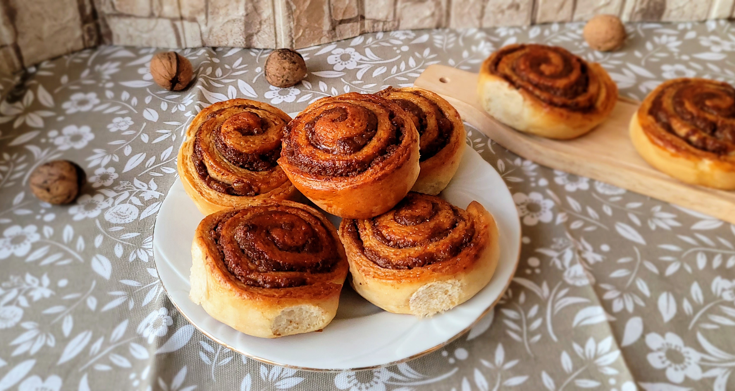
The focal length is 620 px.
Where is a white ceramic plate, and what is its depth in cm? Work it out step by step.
Pixel: (356, 312)
Edge pixels: (173, 303), (514, 271)
Size in the image = √((514 - 173)² + (303 - 271)²) = 342 px
Actual size ≈ 20.8 cm
Distance = focal length × actual size / size in the image = 620 × 20.8 / 342 = 37.7 cm
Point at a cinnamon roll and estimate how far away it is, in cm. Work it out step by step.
Pixel: (422, 255)
Edge pixels: (350, 262), (498, 246)
Size in the image = √((498 - 350)² + (262 - 246)²) = 149 px
Actual size ≈ 9.1 cm
Distance = focal length × actual size / size in the image = 620 × 9.1 / 149 = 37.9 cm
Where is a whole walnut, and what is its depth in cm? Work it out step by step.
Pixel: (56, 182)
Edge pixels: (30, 185), (85, 177)
Size in the image = √((85 - 30)² + (185 - 177)²) = 56 px
Actual size ≈ 4.1 cm
Distance = focal length × actual size / size in the image = 620 × 4.1 / 56 = 45.4 cm
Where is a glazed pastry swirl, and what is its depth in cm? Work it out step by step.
Pixel: (275, 245)
Edge pixels: (209, 233), (339, 258)
Size in the image = √((339 - 209)² + (258 - 233)²) = 132 px
Actual size ≈ 8.1 cm
Distance = focal length × actual size / size in the image = 620 × 8.1 / 132 = 38.0 cm
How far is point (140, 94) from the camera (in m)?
0.575
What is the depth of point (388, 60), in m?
0.629
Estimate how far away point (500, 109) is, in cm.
51.8
